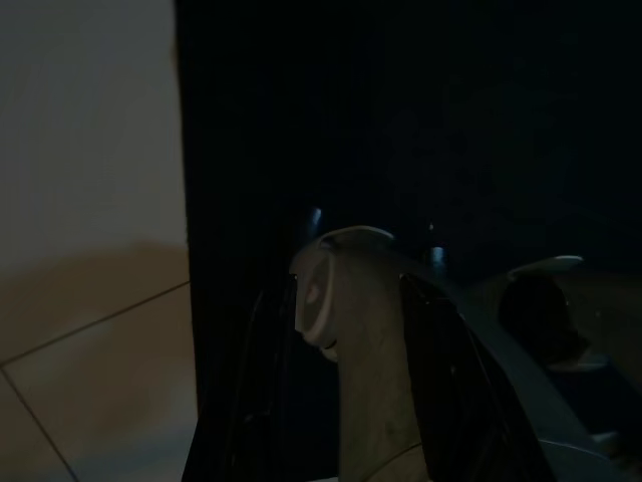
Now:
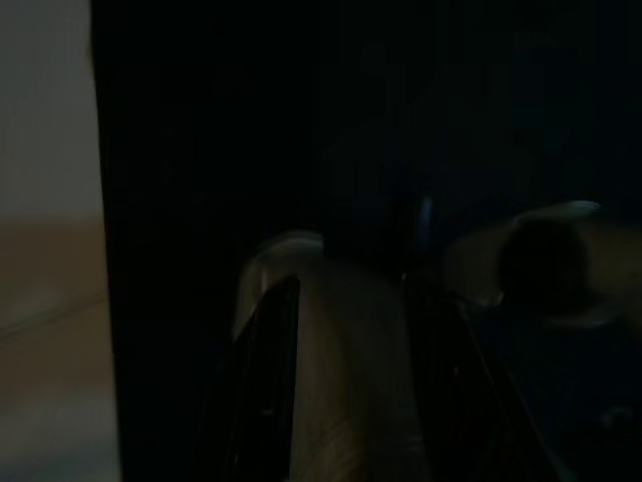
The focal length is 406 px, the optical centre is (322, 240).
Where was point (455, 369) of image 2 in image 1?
on the gripper
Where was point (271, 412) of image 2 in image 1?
on the gripper
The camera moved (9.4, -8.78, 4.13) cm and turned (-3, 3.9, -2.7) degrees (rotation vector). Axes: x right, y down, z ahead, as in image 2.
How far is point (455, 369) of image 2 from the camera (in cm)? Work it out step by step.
In image 1: it moves with the camera, so can't triangulate
Depth by eye ≈ 7.5 cm
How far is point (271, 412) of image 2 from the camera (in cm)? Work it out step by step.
In image 1: it moves with the camera, so can't triangulate
Depth by eye ≈ 6.7 cm
